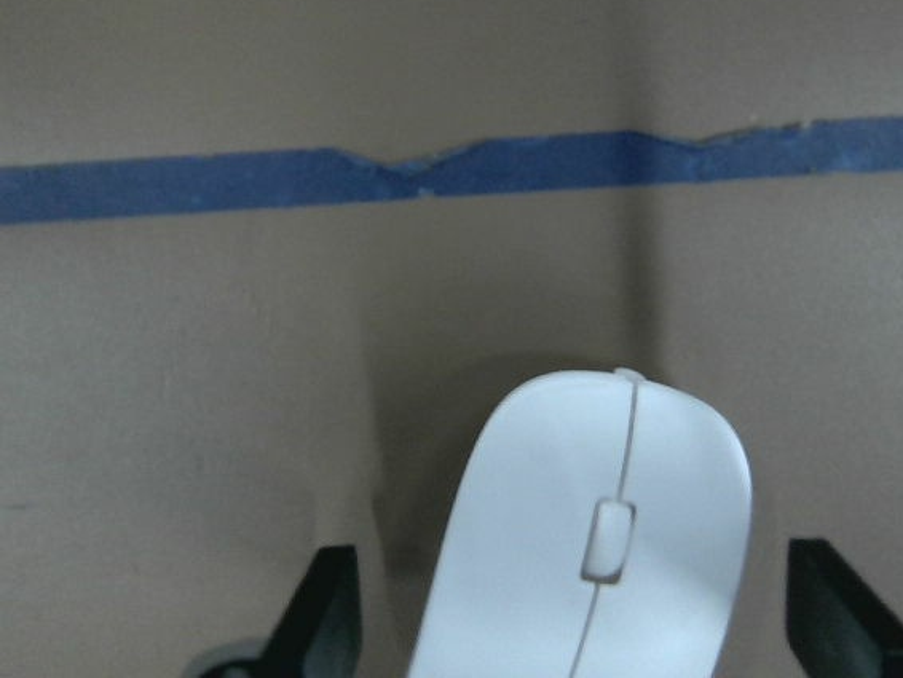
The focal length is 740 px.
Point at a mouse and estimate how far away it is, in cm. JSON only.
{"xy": [594, 546], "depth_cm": 13.2}
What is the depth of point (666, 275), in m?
0.14
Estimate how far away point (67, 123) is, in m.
0.12
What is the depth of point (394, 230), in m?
0.13
